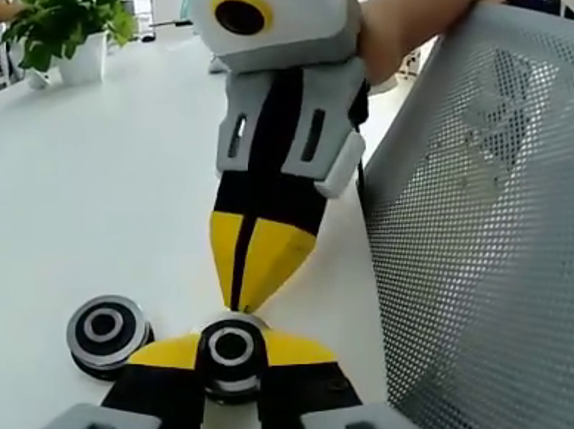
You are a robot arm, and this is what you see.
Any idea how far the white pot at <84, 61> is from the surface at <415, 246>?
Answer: 803 millimeters
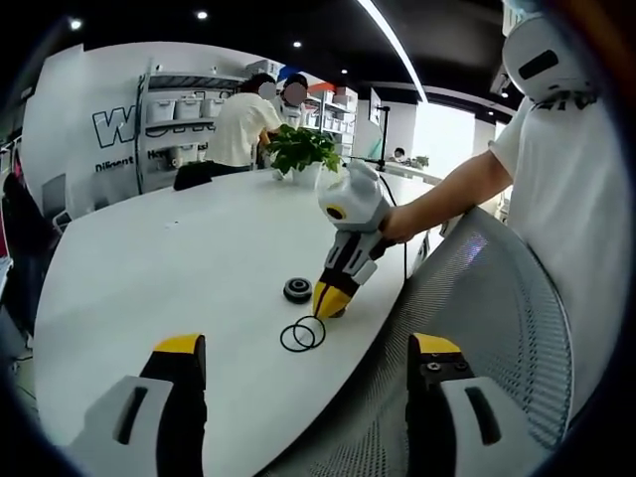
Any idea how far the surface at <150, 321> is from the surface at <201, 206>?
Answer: 528 millimeters
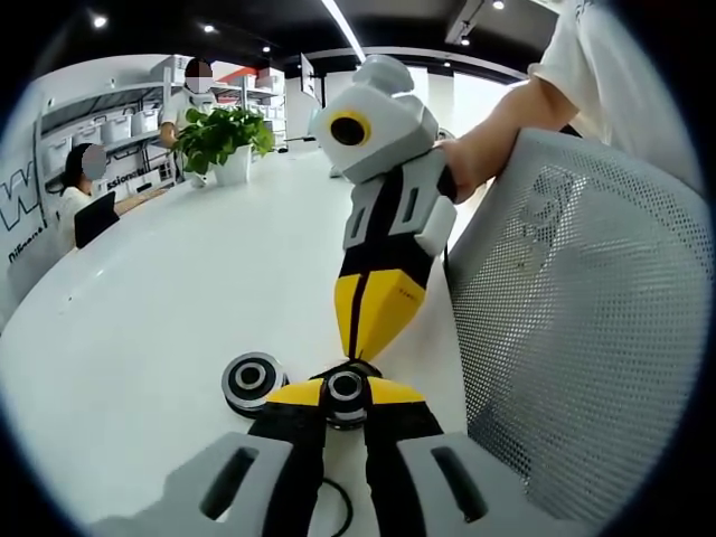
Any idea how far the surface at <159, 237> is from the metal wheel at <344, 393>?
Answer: 478 millimeters
